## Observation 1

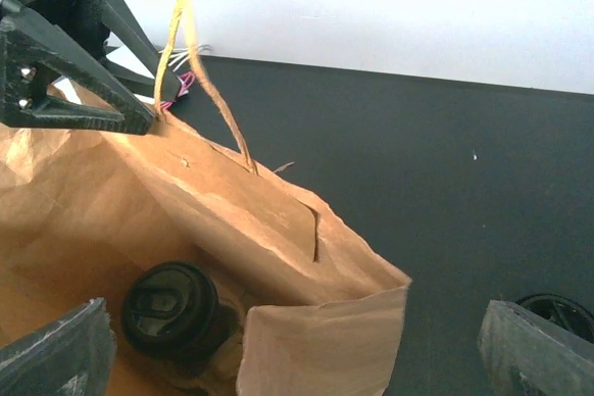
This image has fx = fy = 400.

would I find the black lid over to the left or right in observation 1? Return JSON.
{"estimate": "left"}
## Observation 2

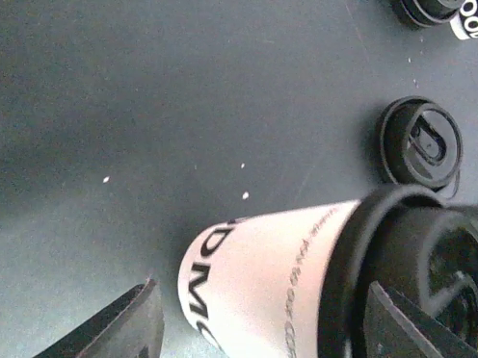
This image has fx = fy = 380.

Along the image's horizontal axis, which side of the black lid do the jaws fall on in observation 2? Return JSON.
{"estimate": "left"}
